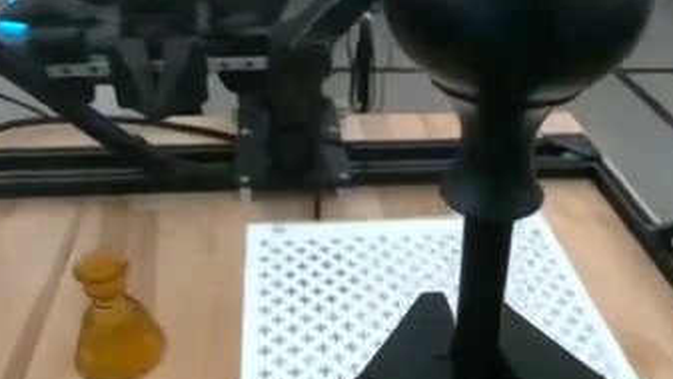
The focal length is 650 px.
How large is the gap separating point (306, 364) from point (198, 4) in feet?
1.062

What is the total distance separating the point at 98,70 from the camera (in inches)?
22.08

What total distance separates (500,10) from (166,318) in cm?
54.3

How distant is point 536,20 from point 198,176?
0.681 meters

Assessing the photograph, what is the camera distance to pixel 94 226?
675 millimetres

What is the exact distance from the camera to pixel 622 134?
2.597m

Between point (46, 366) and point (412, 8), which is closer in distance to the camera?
point (412, 8)

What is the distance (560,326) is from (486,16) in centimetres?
34.6

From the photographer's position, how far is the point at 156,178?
0.722m

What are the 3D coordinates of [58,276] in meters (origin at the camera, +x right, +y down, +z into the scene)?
(-0.250, 0.080, 0.613)

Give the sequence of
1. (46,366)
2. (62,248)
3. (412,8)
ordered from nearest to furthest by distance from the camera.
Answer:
(412,8)
(46,366)
(62,248)

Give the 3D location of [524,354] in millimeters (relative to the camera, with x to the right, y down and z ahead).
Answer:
(24, 21, 79)

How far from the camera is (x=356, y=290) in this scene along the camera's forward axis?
15.83 inches

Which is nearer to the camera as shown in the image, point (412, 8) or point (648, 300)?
point (412, 8)

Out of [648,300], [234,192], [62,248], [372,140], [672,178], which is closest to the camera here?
[648,300]

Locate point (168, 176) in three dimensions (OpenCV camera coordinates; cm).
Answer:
(-17.8, -1.3, 72.2)

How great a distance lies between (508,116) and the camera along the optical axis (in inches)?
2.83

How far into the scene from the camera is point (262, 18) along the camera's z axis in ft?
1.861

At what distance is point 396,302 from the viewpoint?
0.394 m

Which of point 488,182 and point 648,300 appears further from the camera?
point 648,300

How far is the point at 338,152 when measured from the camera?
751 millimetres

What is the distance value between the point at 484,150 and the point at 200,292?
1.803ft

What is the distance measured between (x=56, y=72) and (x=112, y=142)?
4.68 inches
